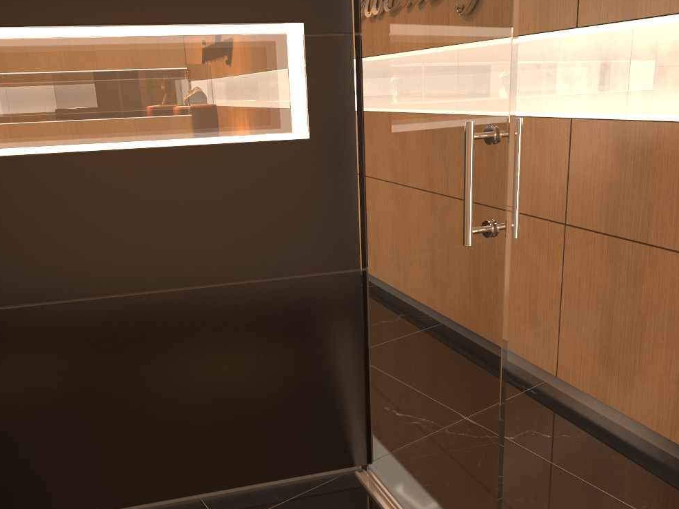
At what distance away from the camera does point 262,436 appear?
2.49 metres

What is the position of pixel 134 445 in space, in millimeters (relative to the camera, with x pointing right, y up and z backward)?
(-792, -738, -2369)

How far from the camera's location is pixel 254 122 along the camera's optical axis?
2.18 meters

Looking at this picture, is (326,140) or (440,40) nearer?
(440,40)

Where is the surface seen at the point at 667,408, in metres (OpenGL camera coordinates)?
(1.41, -0.66, -2.62)

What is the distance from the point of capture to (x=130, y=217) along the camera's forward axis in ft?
7.08

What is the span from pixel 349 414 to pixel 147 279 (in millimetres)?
1000

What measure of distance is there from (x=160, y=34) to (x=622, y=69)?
1883 mm

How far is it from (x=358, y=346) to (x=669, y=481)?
55.5 inches

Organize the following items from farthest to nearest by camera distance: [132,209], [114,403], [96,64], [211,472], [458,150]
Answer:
[211,472] → [114,403] → [132,209] → [96,64] → [458,150]

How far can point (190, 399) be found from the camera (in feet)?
7.80

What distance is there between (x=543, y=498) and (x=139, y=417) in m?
1.63

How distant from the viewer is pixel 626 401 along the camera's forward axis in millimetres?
2821

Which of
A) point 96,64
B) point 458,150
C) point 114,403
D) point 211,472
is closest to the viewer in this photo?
point 458,150

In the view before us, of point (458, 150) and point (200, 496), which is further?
point (200, 496)

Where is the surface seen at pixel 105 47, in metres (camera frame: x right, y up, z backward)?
(-0.77, 0.68, -2.01)

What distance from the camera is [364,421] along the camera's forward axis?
258cm

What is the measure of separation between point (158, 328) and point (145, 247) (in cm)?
31

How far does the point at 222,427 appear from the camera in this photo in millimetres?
2436

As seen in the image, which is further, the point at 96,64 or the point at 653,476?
the point at 653,476

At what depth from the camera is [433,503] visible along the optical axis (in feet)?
6.95

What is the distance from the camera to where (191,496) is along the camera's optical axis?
2542mm

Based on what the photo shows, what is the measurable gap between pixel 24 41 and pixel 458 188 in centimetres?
145
